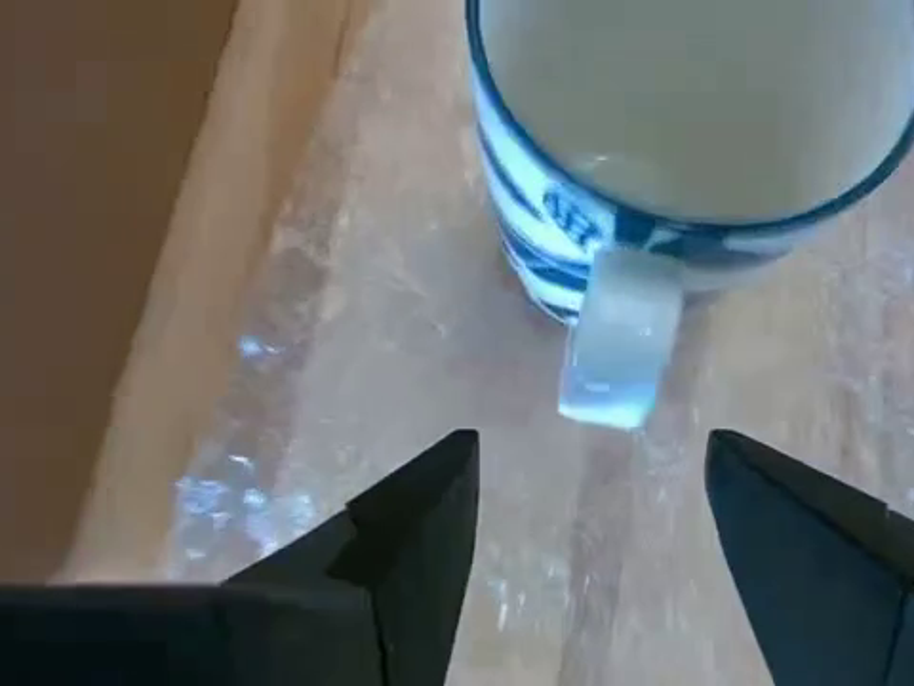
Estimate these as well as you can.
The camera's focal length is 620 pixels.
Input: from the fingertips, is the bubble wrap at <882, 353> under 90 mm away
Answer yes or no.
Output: no
